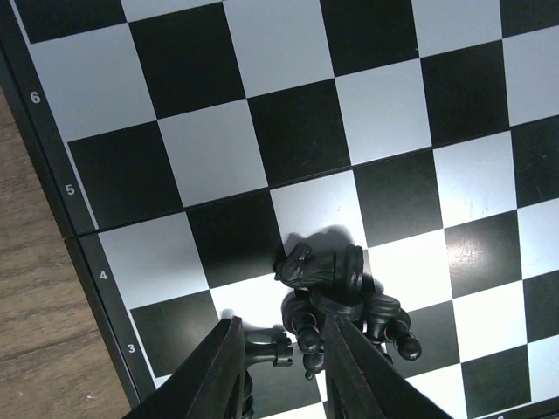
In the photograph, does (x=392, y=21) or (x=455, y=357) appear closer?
(x=392, y=21)

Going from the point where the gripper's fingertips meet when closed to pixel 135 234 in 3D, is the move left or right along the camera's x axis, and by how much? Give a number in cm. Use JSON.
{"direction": "left", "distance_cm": 5.4}

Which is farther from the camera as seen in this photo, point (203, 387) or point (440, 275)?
point (440, 275)

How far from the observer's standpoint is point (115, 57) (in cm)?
11.2

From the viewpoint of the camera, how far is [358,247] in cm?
12.5

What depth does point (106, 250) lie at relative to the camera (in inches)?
4.92

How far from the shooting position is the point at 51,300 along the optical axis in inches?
5.64

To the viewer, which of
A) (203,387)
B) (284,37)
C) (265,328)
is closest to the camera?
(203,387)

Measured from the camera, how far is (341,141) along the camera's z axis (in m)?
0.125

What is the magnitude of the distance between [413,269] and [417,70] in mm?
76

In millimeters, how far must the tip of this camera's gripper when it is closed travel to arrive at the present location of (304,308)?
35

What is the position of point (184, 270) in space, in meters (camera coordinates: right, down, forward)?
(-0.037, 0.022, 0.129)

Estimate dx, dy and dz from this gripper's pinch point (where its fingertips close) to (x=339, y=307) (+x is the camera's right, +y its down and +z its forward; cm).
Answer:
(1.9, -0.2, 2.4)

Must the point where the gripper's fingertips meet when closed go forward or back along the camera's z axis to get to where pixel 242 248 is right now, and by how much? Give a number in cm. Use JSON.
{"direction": "forward", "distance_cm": 3.4}

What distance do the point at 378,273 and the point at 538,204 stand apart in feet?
0.234

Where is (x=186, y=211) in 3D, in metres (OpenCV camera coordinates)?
(-0.035, 0.000, 0.125)

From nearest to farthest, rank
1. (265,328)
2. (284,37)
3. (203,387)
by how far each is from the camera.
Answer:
1. (203,387)
2. (284,37)
3. (265,328)

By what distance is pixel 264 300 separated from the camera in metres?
0.135

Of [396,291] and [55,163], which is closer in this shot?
[55,163]

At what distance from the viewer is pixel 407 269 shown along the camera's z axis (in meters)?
0.138

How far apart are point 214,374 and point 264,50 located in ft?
0.329

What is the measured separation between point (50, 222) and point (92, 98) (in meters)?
0.056

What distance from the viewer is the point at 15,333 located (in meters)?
0.145

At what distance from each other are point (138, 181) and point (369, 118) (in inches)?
3.37

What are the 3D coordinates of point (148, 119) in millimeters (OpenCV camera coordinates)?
(-46, -32, 117)

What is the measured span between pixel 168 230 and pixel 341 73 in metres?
0.084

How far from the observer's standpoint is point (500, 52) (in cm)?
12.3
